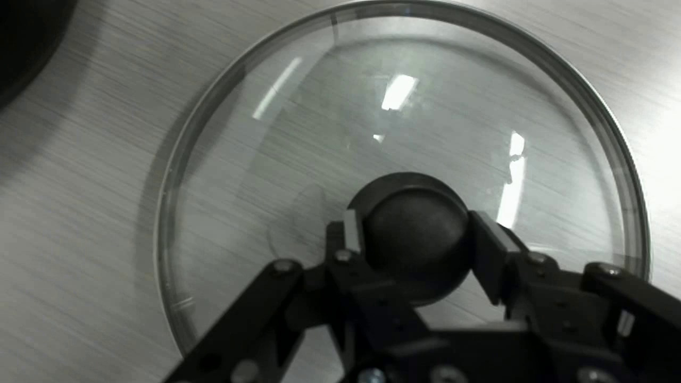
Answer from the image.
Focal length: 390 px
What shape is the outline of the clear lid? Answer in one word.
Round

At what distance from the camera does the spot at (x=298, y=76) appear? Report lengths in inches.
around 8.6 inches

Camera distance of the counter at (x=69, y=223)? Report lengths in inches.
around 9.1 inches

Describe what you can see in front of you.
A clear, see-through lid with a metallic rim and a black knob rests on a brushed, silver-grey surface. My black gripper reaches in from the bottom with its fingers on either side of the knob. Part of a dark object shows in the top left corner, and bright lights reflect off the lid.

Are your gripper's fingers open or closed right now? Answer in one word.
Open

